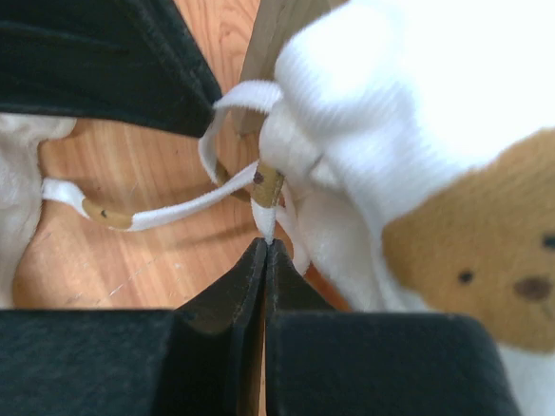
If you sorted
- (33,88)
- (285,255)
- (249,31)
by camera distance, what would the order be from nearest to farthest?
(33,88), (285,255), (249,31)

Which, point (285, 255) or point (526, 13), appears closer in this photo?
point (526, 13)

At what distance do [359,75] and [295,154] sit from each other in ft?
0.091

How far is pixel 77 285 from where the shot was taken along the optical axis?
185 mm

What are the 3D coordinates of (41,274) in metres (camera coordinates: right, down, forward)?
(-0.116, 0.032, 0.182)

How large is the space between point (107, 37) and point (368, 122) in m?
0.068

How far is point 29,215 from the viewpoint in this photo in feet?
0.579

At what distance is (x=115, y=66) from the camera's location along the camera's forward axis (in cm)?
9.6

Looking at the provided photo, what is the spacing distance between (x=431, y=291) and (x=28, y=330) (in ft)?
0.191

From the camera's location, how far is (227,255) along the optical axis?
0.669 feet

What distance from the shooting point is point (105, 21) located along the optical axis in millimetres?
86

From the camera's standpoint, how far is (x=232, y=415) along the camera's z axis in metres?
0.065

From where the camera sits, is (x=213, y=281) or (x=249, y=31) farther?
(x=249, y=31)

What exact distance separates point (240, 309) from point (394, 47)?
0.196ft

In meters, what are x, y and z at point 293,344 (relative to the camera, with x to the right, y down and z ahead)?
(0.001, 0.012, 0.032)

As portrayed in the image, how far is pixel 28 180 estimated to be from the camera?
0.576 ft

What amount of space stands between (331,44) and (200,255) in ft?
0.503

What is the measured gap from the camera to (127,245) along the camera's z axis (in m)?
0.194

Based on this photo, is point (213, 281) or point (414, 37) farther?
point (213, 281)

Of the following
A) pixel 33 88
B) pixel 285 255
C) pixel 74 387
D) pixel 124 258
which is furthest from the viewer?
pixel 124 258

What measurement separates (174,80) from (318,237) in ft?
0.195

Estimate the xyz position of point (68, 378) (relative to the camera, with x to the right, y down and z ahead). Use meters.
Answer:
(-0.017, 0.014, 0.030)

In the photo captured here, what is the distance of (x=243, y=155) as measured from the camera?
21.6 centimetres
